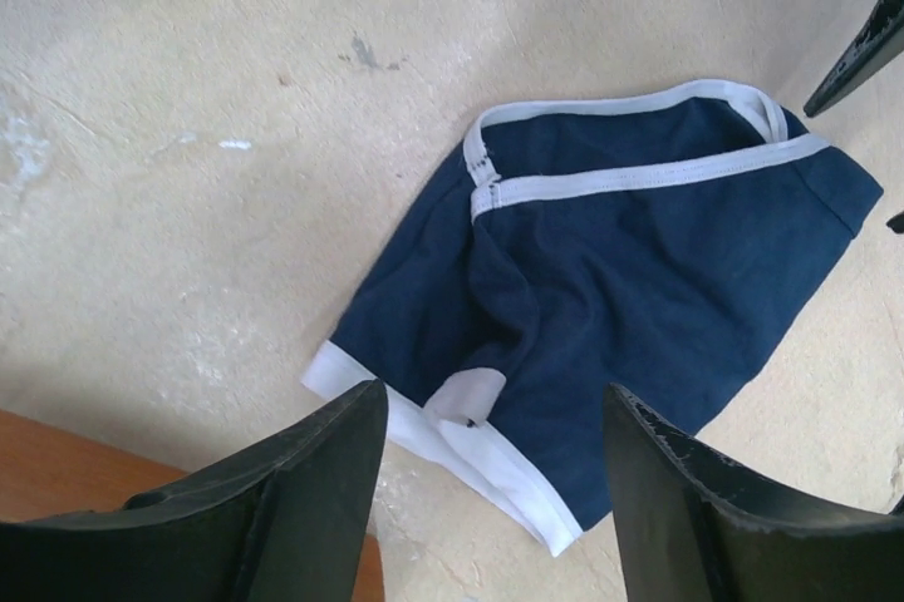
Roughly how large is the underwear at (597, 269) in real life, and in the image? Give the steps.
Actual span ≈ 20.1 cm
Edges: (453, 473), (731, 82)
Apparent span = √((731 - 453)² + (473 - 82)²) = 480 px
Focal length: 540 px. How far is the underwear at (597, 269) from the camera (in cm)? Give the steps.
Distance = focal length × actual span / apparent span = 540 × 20.1 / 480 = 22.6 cm
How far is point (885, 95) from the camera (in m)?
0.262
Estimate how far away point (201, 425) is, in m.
0.191
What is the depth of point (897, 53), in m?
0.164
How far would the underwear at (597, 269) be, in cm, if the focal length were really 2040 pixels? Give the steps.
Distance = focal length × actual span / apparent span = 2040 × 20.1 / 480 = 85.4 cm
